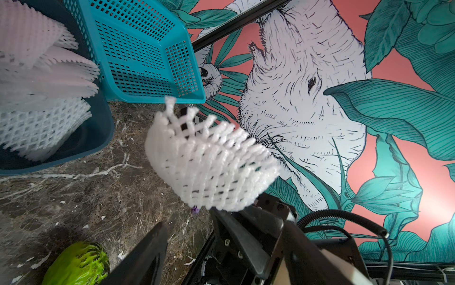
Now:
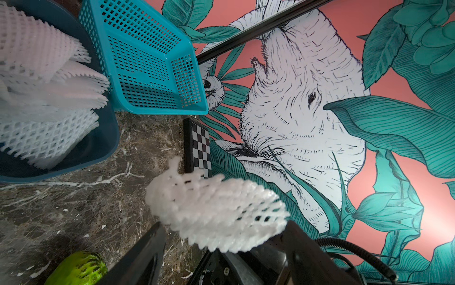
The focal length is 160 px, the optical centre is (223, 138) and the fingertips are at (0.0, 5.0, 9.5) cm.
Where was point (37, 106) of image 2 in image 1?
[22, 94]
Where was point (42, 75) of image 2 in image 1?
[24, 61]
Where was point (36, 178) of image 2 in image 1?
[29, 170]
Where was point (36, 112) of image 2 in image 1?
[21, 101]
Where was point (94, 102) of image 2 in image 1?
[84, 90]
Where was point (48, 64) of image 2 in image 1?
[30, 49]
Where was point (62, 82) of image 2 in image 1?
[46, 68]
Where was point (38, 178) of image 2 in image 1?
[31, 169]
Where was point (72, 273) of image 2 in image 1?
[73, 263]
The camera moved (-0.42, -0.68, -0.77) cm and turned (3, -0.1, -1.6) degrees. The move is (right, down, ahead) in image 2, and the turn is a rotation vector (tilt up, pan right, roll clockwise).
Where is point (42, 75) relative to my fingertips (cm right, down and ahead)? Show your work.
In image 1: (24, 61)
Lens distortion: small, but non-square pixels can throw off triangulation
Estimated depth ~ 18.4 cm
Right of the camera ~ -20.9 cm
Down from the camera ~ -6.7 cm
From the fingertips = (right, down, depth) - fingertips = (-20.9, -6.7, 18.4) - (0.0, 5.0, 9.5) = (-20.9, -11.7, 8.9) cm
Would the fingertips close on that exact spot? no
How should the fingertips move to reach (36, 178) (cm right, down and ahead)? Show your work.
In image 1: (29, 170)
Lens distortion: small
Without the rotation = (29, 170) rotated by (-3, 0.1, 1.6) degrees = (27, 173)
Parallax in x = 27 - 36 = -9 px, too small to triangulate
Estimated depth ~ 19.1 cm
Right of the camera ~ -22.4 cm
Down from the camera ~ 4.5 cm
From the fingertips = (right, down, depth) - fingertips = (-22.4, 4.5, 19.1) - (0.0, 5.0, 9.5) = (-22.4, -0.5, 9.6) cm
Would the fingertips close on that exact spot? no
